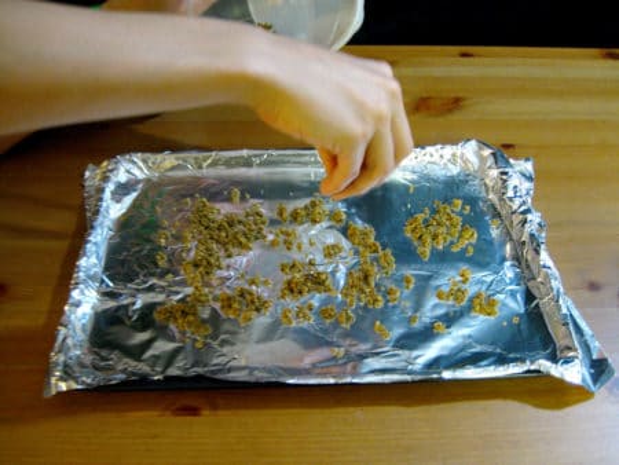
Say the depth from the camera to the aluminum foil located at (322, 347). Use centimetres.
The aluminum foil located at (322, 347) sits about 62.9 centimetres away.
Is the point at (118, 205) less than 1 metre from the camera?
yep
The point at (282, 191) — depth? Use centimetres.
About 74.5 centimetres.
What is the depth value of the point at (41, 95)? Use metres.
It's about 0.469 metres away.
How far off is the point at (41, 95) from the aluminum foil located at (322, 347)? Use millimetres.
Roughly 274 millimetres.
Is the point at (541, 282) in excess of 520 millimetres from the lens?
yep
